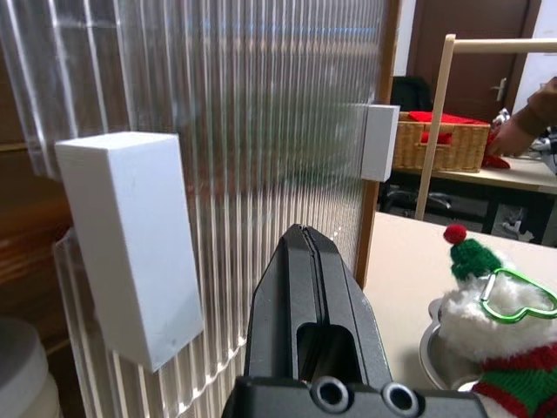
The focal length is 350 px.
Pixel [43, 196] or pixel [448, 300]: which one is nearer the camera?
Pixel [43, 196]

am i right that pixel [328, 259] is further from camera than pixel [425, 188]
Return a boolean.
False

Give the depth of pixel [459, 261] relative to the camera.
Approx. 22.6 centimeters

How much further from the camera does pixel [403, 145] appear to be than pixel [312, 353]?
Approx. 83.8 centimeters

